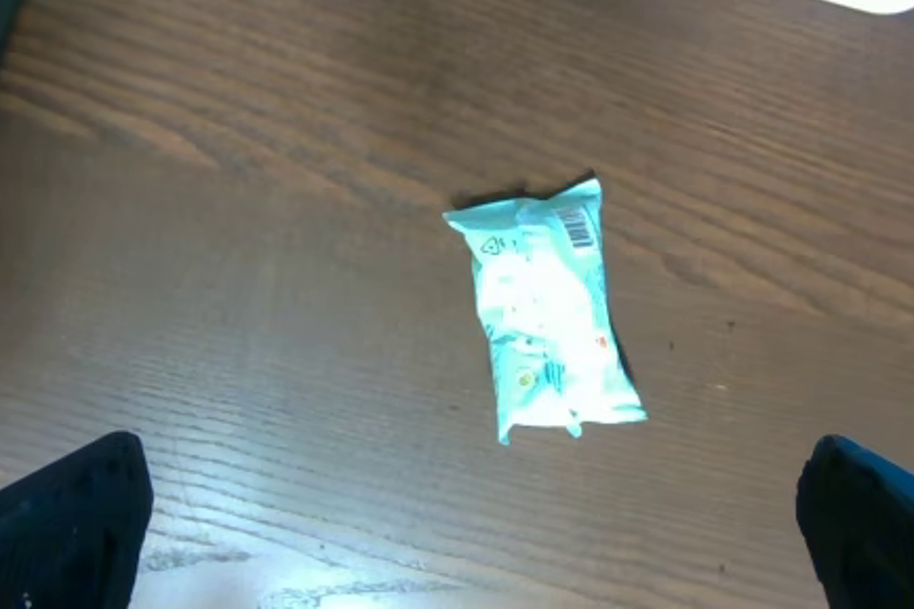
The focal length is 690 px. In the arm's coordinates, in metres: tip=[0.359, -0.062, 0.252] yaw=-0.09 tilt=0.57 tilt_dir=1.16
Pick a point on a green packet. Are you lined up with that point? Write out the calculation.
Green packet: pixel (533, 239)
Going straight down, the gripper lands at: (367, 337)
Offset right in the picture: about 0.078 m
Offset up in the picture: about 0.050 m
Picture right, in the arm's axes = (cos(yaw), sin(yaw)) = (cos(-0.09), sin(-0.09)) = (0.996, -0.090)
Picture up, in the arm's axes = (-sin(yaw), cos(yaw)) = (0.090, 0.996)
Move = offset right * picture right + offset up * picture up = 0.078 * (0.996, -0.090) + 0.050 * (0.090, 0.996) = (0.082, 0.043) m
New position = tip + move = (0.359, -0.062) + (0.082, 0.043) = (0.441, -0.019) m
Distance to move = sqrt(0.082^2 + 0.043^2) = 0.093 m
Lined up (within 0.02 m)? 0.093 >= 0.02, so no
